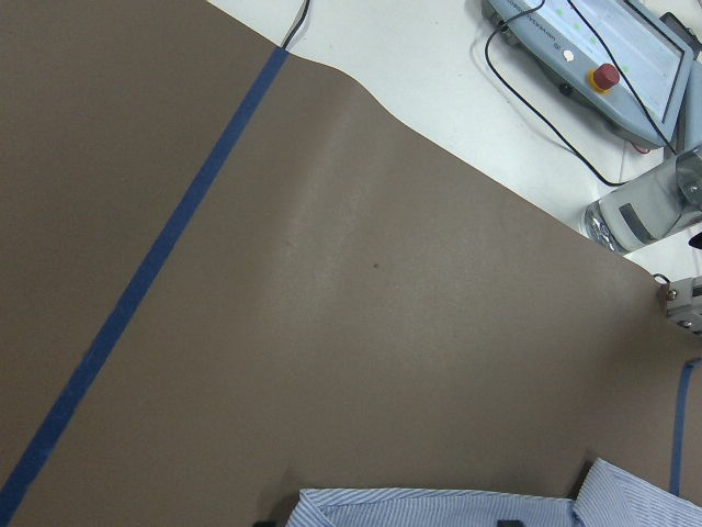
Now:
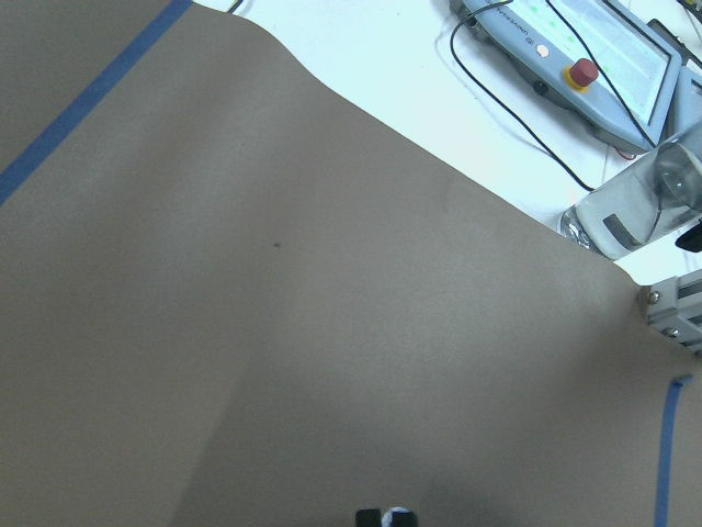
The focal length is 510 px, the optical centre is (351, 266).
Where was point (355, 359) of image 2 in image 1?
[441, 358]
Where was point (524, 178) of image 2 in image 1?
[552, 177]
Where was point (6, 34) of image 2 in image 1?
[150, 96]
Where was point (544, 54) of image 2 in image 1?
[570, 58]
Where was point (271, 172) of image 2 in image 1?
[365, 204]
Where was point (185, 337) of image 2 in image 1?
[316, 346]
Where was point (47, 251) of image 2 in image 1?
[210, 283]
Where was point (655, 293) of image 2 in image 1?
[673, 291]
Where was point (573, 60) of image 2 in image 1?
[596, 63]
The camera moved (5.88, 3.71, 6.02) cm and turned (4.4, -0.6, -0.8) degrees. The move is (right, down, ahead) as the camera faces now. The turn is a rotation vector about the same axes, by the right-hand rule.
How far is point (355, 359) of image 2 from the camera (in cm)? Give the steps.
Same point in image 1: (441, 358)
Lens distortion: small
With the camera's turn undone = (441, 358) rotated by (-4.4, 0.6, 0.8) degrees = (447, 401)
Shift in x = 447 − 355 = 92 px
Pixels from centre = 447 − 351 = 96 px
Depth = (focal length × move right − pixels from centre × move ahead) ÷ shift = (510 × 5.88 − 96 × 6.02) ÷ 92 = (2998.8 − 577.92) ÷ 92 = 2420.88 ÷ 92 = 26.3 cm
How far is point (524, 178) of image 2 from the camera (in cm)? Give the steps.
Same point in image 1: (552, 177)
Lens distortion: small
With the camera's turn undone = (552, 177) rotated by (-4.4, 0.6, 0.8) degrees = (557, 219)
Shift in y = 219 − 178 = 41 px
Pixels from centre = 219 − 266 = -47 px
Depth = (focal length × move down − pixels from centre × move ahead) ÷ shift = (510 × 3.71 − (-47) × 6.02) ÷ 41 = (1892.1 − (-282.94)) ÷ 41 = 2175.04 ÷ 41 = 53.0 cm
